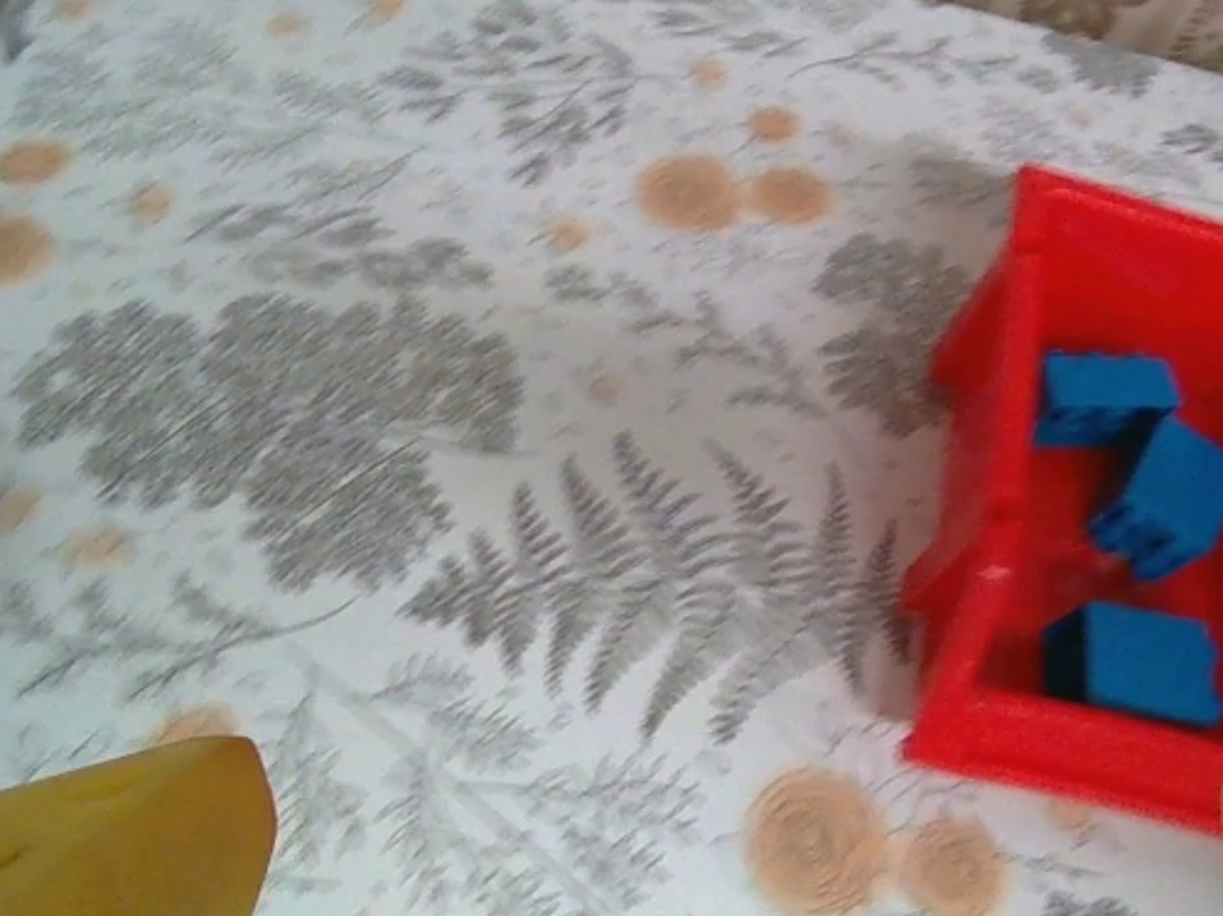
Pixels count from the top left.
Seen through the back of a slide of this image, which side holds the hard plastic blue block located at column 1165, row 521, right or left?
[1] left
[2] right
1
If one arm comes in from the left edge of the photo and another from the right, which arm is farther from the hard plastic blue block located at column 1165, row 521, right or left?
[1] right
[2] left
2
